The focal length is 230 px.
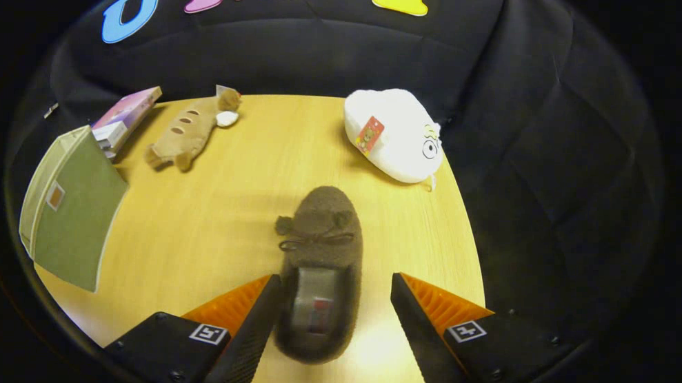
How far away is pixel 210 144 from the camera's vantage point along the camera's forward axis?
1.327 feet

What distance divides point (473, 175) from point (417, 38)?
1.836 ft

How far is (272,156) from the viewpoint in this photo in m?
0.39

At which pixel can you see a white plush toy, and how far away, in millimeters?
(392, 133), 300 millimeters

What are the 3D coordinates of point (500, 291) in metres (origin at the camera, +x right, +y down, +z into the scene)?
(0.523, 0.375, 0.534)

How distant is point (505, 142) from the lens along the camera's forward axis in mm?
554

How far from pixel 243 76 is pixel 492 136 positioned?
806mm

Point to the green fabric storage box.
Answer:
[73,209]

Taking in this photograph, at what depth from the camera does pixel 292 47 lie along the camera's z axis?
1.593 feet

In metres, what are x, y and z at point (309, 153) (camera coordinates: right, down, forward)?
(-0.057, -0.081, 0.407)

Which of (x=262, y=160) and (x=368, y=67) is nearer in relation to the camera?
(x=262, y=160)

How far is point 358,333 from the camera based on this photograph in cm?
21.3

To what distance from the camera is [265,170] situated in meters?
0.37

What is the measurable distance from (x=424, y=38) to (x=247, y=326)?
762 millimetres

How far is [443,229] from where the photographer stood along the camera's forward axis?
0.32 m

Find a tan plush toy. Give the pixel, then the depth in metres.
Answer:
[189,130], 0.341 metres

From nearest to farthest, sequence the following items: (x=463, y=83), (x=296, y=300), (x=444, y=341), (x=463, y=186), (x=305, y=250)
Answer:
(x=444, y=341) < (x=296, y=300) < (x=305, y=250) < (x=463, y=83) < (x=463, y=186)

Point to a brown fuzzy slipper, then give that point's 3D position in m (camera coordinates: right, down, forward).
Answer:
(319, 264), at (-0.020, 0.079, 0.200)

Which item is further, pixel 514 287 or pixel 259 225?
pixel 514 287

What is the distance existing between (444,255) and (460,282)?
53 mm

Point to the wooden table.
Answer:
[202,230]

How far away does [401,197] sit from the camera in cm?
35.6
